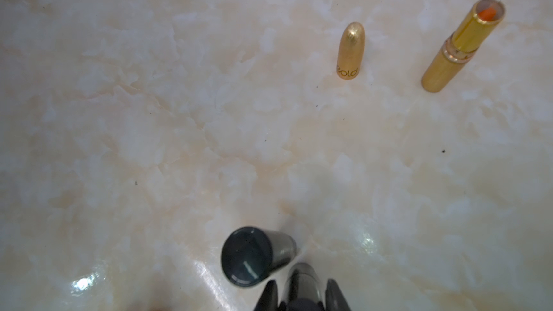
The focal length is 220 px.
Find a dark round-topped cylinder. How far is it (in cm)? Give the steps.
Position in the image: (248, 254)
Edges: (240, 228), (270, 274)
Apparent size = √((270 - 240)² + (274 - 228)²) = 55 px
Actual size ≈ 2.0 cm
Depth = focal length × actual size / apparent size = 220 × 2.0 / 55 = 8.0 cm
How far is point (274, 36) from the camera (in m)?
0.192
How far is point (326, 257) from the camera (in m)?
0.147
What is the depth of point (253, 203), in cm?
16.0
